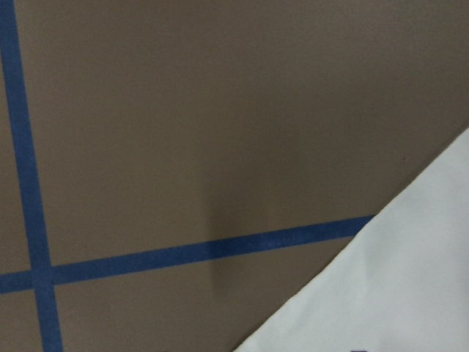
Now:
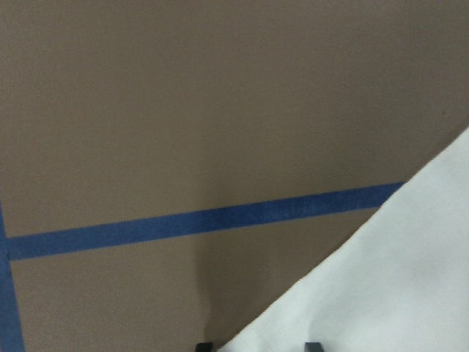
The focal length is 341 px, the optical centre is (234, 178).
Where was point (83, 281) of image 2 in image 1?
[113, 301]
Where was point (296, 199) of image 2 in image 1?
[286, 230]
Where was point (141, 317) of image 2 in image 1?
[160, 330]
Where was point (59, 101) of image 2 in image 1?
[96, 155]
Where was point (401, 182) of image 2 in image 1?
[371, 216]
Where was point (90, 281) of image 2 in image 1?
[119, 301]
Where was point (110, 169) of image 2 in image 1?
[136, 209]
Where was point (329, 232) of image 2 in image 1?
[314, 257]
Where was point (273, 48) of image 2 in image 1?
[266, 110]
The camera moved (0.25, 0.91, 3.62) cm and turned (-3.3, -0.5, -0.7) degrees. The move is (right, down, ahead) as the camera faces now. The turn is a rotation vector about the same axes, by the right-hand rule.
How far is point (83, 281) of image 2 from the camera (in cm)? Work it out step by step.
In image 1: (113, 301)
Lens distortion: small
Corrected for the turn = (113, 301) rotated by (3.3, 0.5, 0.7) degrees = (117, 277)
Shift in x = 117 - 83 = 34 px
Pixels from centre = 117 - 234 = -117 px
Depth = (focal length * move right - pixels from centre * move ahead) / shift = (341 * 0.25 - (-117) * 3.62) / 34 = (85.25 - (-423.54)) / 34 = 508.79 / 34 = 15.0 cm
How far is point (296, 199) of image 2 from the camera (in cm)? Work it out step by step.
In image 1: (286, 230)
Lens distortion: small
Corrected for the turn = (286, 230) rotated by (3.3, 0.5, 0.7) degrees = (288, 211)
Shift in y = 211 - 199 = 12 px
Pixels from centre = 211 - 178 = 33 px
Depth = (focal length * move down - pixels from centre * move ahead) / shift = (341 * 0.91 - 33 * 3.62) / 12 = (310.31 - 119.46) / 12 = 190.85 / 12 = 15.9 cm
